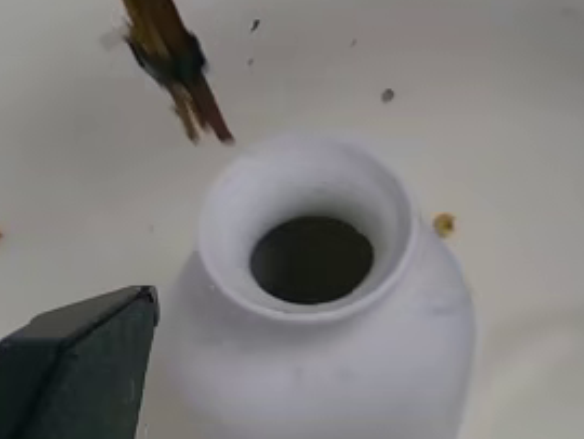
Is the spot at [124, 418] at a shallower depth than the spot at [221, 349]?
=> Yep
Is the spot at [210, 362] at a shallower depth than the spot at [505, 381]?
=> Yep
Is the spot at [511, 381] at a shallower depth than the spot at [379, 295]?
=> Nope
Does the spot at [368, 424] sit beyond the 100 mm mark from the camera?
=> Yep
